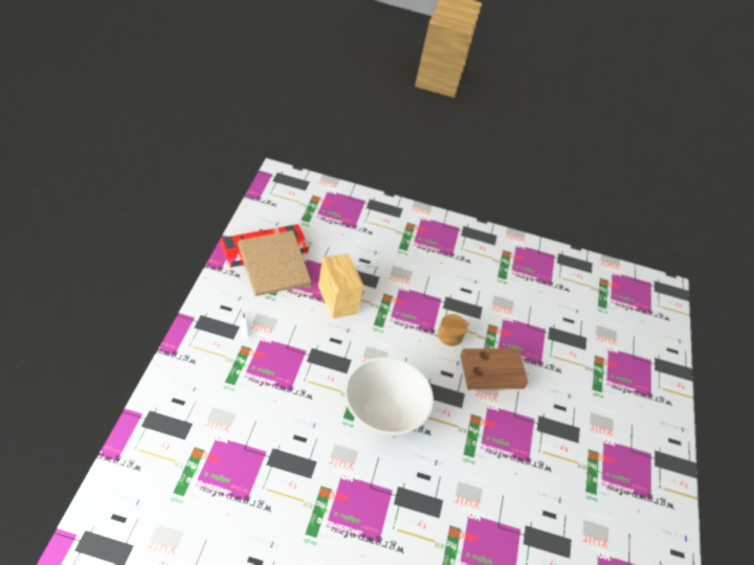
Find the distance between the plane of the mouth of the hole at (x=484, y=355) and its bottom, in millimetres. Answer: about 7 millimetres
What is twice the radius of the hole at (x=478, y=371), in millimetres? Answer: about 17 millimetres
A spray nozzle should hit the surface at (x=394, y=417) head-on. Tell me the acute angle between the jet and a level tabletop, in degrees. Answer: about 89°
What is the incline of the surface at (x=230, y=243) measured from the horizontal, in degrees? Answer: about 0°
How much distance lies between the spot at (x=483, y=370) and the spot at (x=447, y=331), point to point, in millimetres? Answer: about 76 millimetres
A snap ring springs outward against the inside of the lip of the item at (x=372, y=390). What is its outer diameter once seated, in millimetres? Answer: about 111 millimetres
